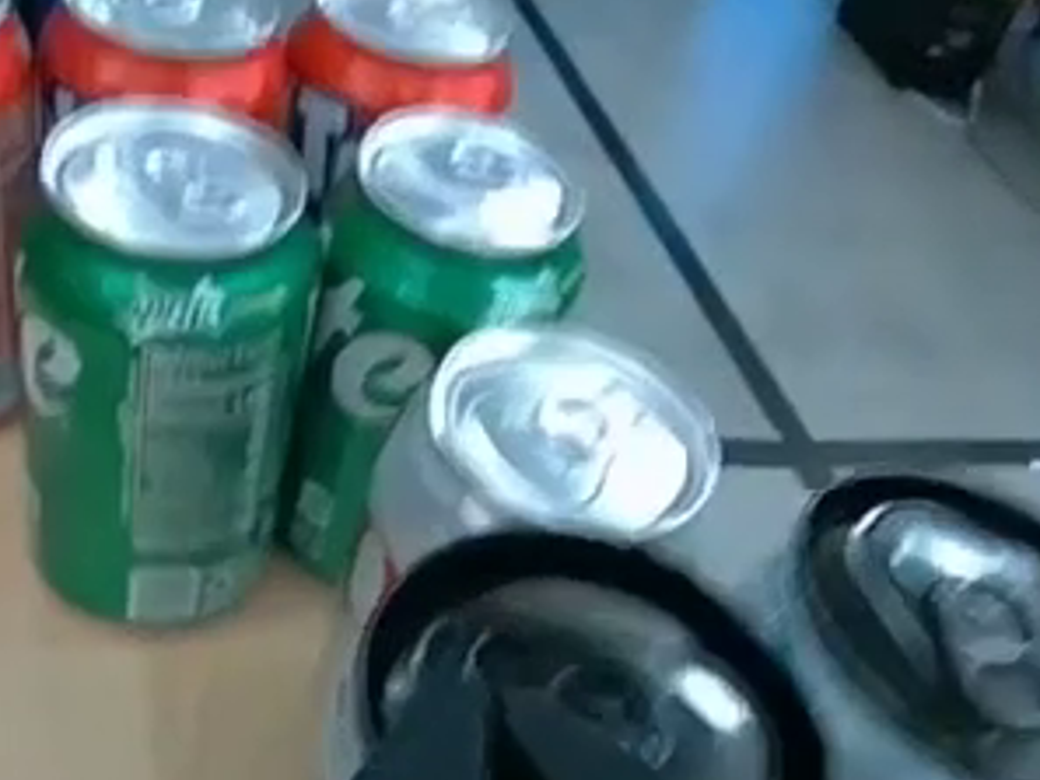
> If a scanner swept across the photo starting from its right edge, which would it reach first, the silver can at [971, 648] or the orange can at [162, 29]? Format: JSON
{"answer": "the silver can"}
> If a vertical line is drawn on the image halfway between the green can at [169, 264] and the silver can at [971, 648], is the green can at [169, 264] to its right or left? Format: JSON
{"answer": "left"}
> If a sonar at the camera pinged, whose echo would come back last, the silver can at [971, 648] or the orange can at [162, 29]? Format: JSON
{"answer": "the orange can"}
